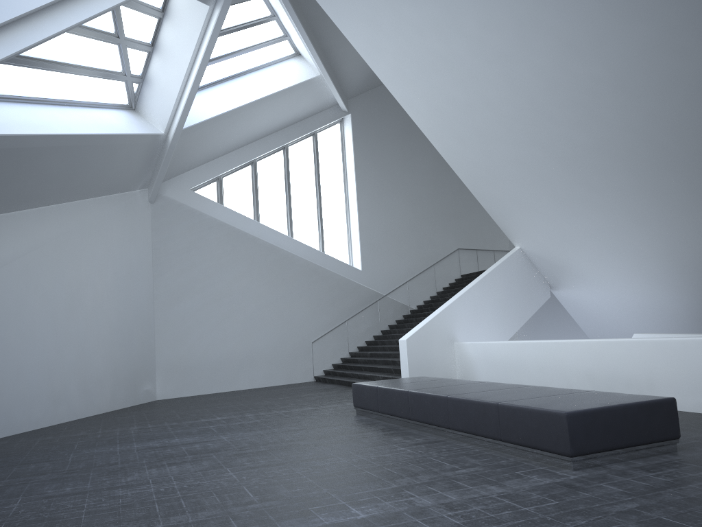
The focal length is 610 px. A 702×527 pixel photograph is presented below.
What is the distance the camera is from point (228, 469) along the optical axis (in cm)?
709

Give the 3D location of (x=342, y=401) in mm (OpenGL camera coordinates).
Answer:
(-191, -3063, -13548)

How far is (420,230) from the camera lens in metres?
24.0

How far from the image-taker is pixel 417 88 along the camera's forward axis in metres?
13.9

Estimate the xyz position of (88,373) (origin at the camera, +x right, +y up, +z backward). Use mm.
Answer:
(-6026, -2522, -13936)

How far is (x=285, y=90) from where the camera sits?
739 inches

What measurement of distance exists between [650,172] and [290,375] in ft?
41.0

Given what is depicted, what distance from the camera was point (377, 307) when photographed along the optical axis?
22.1 m

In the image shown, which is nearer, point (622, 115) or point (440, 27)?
point (622, 115)

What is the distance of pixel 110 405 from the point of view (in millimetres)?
14711

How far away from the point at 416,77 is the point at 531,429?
917 centimetres

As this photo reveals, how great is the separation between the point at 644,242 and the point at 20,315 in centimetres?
1296

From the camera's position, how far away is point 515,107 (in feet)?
39.0

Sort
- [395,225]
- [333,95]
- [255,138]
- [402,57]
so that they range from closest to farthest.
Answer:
1. [402,57]
2. [255,138]
3. [333,95]
4. [395,225]

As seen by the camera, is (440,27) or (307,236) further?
(307,236)

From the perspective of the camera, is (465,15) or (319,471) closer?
(319,471)

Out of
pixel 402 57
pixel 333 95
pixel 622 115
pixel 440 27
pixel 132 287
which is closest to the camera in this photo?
pixel 622 115

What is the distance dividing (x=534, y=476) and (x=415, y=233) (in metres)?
18.2

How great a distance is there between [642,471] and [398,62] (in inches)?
400

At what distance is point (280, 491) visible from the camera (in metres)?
5.92

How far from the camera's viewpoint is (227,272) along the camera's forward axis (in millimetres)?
18697

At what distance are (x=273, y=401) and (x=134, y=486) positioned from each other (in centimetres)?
787

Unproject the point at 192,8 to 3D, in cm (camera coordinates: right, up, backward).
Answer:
(-357, 573, -1367)
